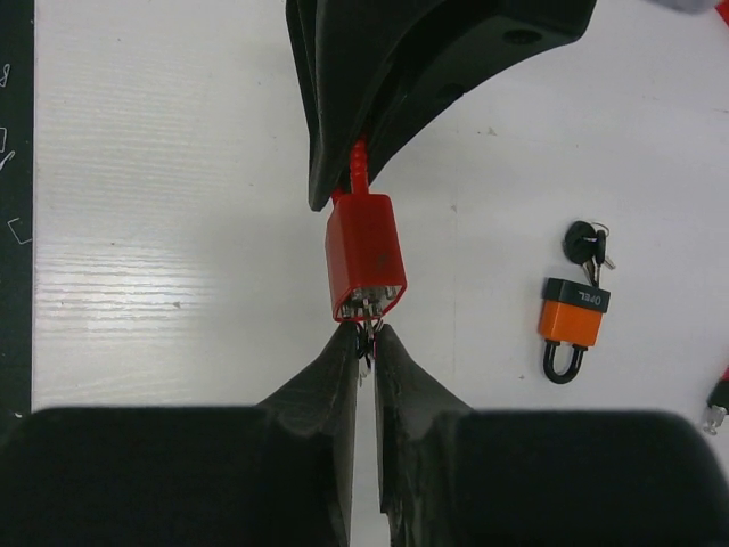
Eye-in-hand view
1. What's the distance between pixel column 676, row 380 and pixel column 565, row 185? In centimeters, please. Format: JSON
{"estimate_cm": 19.3}
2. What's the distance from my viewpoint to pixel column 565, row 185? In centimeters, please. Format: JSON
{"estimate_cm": 32.6}
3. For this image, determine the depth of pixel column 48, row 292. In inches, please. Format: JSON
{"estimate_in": 8.8}
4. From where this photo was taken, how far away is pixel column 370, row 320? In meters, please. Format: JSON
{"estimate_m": 0.138}
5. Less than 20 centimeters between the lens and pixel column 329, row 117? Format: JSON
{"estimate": true}
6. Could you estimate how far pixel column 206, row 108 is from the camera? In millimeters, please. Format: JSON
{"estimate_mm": 245}
